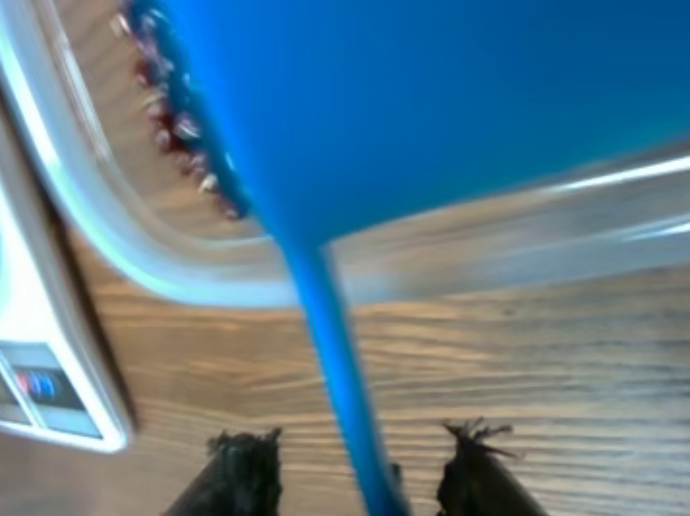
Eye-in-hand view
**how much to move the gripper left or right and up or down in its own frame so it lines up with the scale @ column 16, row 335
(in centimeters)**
left: 16.8, then down: 9.3

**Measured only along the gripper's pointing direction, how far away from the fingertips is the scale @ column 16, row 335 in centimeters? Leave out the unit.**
17.6

